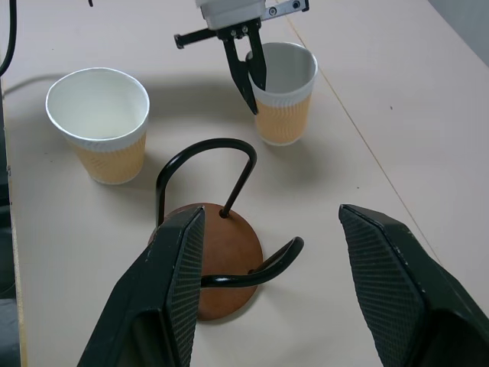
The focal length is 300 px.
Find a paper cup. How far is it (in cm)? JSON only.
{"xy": [97, 106], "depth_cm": 27.7}
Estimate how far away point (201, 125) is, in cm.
35.3
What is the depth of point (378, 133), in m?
0.423
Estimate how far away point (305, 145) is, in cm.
37.9
